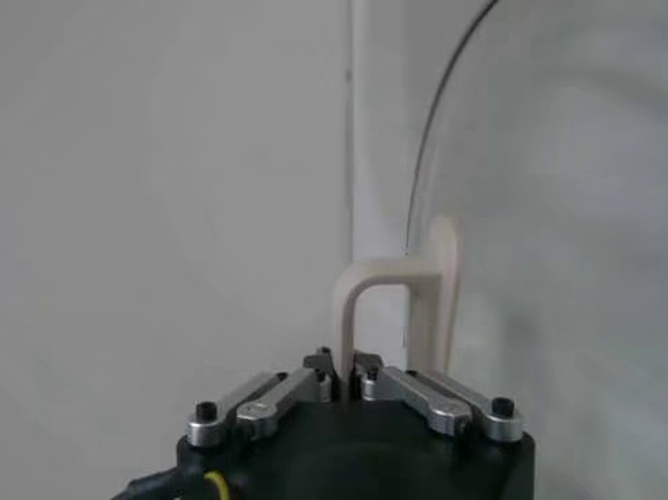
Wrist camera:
From the viewpoint of this shot, is pixel (421, 37) under 700 mm away? yep
How much depth separates pixel (396, 161) from pixel (219, 49), in mm? No need to be exact. Pixel (219, 49) is farther by 93 mm.
What's the difference between how far pixel (68, 180) is and how far pixel (410, 87) is from the camera, in mm? No need to be exact. Estimated 131 mm.
